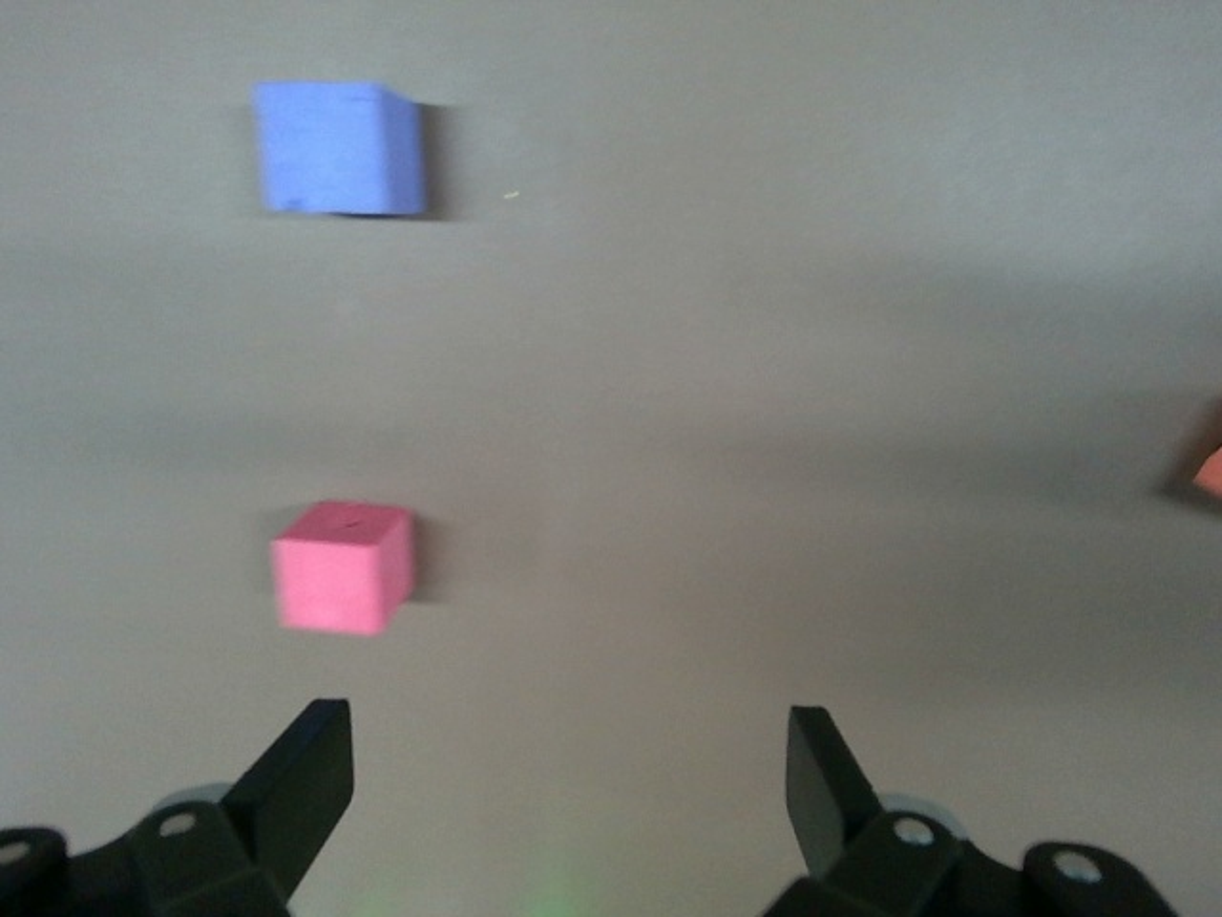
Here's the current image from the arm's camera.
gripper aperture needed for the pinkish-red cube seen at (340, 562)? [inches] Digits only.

3

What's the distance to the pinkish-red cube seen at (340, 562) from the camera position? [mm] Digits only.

434

